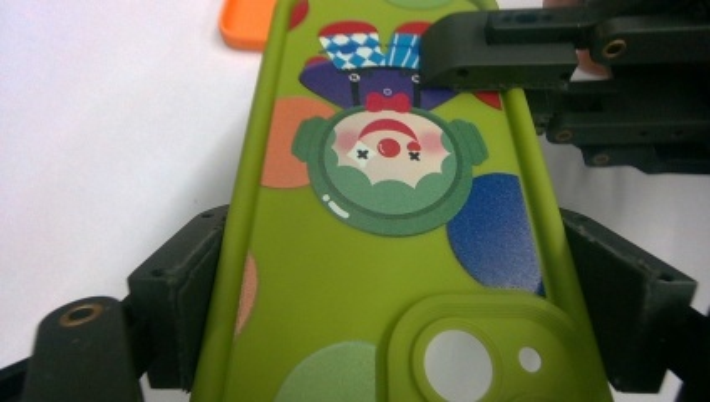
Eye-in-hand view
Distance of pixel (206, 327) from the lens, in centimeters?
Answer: 7 centimeters.
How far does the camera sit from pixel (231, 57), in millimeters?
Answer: 227 millimeters.
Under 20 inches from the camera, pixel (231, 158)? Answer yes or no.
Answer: Yes.
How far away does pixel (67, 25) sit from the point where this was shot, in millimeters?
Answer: 230 millimeters.
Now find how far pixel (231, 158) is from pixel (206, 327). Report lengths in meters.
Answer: 0.14 meters.
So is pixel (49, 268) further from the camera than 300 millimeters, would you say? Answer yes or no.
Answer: No.
